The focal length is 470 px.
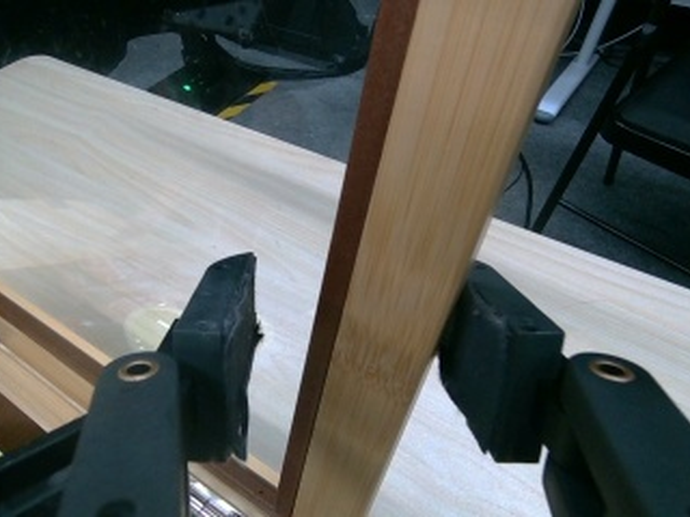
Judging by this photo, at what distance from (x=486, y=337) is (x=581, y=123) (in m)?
1.657

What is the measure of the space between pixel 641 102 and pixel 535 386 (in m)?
0.940

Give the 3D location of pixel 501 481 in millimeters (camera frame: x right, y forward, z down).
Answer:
(74, 230, 107)

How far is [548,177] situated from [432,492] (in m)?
1.286

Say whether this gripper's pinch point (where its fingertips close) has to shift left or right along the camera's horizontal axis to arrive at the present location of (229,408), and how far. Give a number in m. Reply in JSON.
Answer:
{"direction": "left", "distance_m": 0.017}

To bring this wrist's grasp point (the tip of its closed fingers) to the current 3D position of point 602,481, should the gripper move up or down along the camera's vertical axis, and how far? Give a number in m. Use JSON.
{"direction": "down", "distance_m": 0.019}

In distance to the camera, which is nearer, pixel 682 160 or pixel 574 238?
pixel 682 160

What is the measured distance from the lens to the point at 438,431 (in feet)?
0.801

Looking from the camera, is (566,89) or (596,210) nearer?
(596,210)

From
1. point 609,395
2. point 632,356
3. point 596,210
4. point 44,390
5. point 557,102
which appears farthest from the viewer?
point 557,102

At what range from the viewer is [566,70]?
5.427ft

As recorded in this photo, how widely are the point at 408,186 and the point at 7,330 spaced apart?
7.47 inches

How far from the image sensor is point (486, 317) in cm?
7.7

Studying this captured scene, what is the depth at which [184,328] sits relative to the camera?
70 mm

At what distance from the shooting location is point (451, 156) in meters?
0.065

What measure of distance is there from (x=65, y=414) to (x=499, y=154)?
175mm

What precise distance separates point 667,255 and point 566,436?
1.349 metres

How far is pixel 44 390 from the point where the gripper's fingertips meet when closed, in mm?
136

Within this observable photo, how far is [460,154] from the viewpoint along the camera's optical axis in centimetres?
6.5

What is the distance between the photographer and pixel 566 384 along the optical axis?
70mm

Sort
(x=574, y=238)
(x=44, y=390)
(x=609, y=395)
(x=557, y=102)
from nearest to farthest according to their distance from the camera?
(x=609, y=395) → (x=44, y=390) → (x=574, y=238) → (x=557, y=102)

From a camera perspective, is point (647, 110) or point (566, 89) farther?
point (566, 89)

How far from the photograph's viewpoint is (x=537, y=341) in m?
0.072

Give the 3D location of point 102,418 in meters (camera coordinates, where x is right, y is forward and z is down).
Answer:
(-0.030, 0.055, 0.020)

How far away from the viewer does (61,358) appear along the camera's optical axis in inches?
6.68

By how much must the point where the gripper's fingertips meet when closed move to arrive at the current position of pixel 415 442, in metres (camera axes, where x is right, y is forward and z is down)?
(0.036, 0.127, 0.087)

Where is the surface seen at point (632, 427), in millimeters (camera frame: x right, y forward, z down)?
(34, 59, 20)
